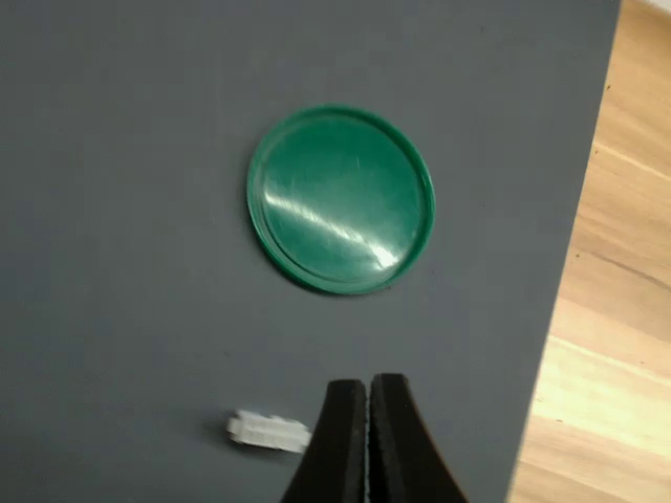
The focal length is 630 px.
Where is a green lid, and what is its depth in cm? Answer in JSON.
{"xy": [342, 199], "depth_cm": 28.4}
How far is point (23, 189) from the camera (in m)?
0.25
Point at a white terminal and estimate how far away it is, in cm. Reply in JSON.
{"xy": [267, 432], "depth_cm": 24.0}
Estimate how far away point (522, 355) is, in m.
0.29
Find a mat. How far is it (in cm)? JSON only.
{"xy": [126, 210], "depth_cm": 26.1}
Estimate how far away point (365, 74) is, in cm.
30.4
